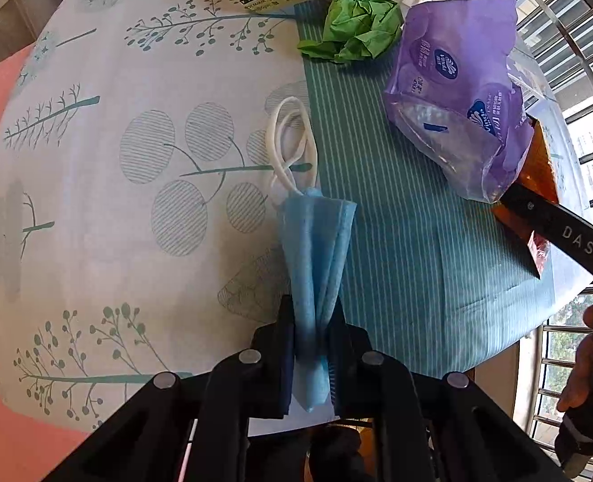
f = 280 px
closer one (the spot at pixel (368, 131), the spot at pixel (115, 383)): the spot at pixel (115, 383)
closer one (the spot at pixel (117, 302), the spot at pixel (265, 39)): the spot at pixel (117, 302)
closer one (the spot at pixel (332, 146), the blue mask @ (315, 246)): the blue mask @ (315, 246)
